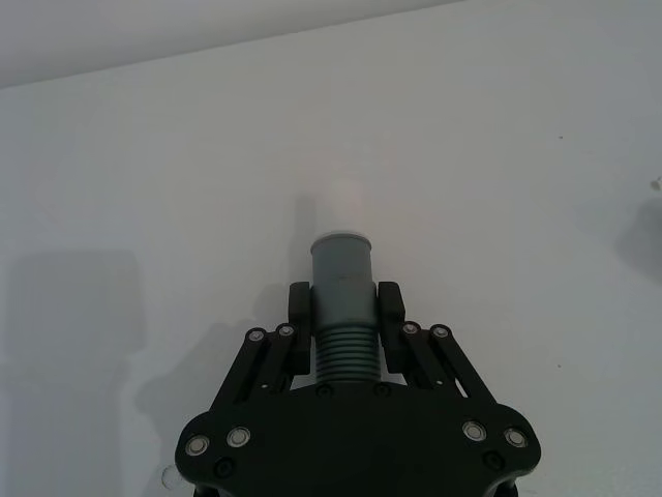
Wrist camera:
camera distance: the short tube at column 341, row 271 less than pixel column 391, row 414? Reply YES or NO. NO
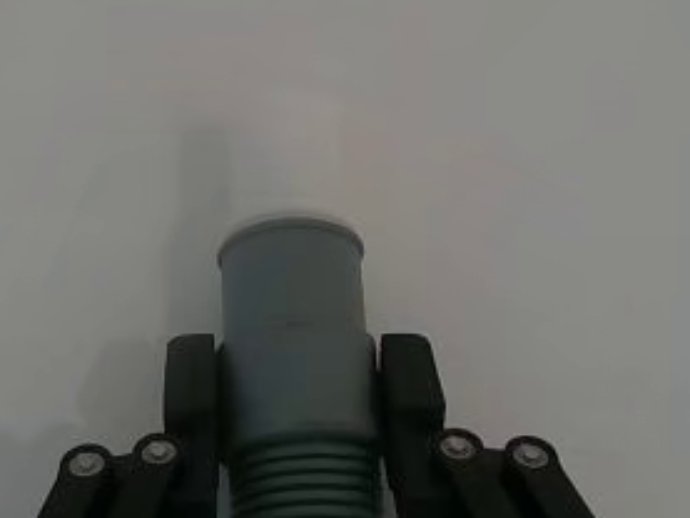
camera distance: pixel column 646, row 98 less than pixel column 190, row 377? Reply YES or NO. NO
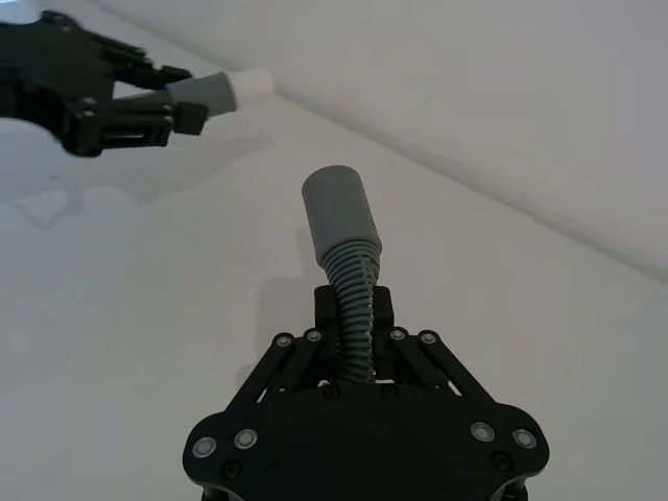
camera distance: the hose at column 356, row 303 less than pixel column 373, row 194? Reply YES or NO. YES
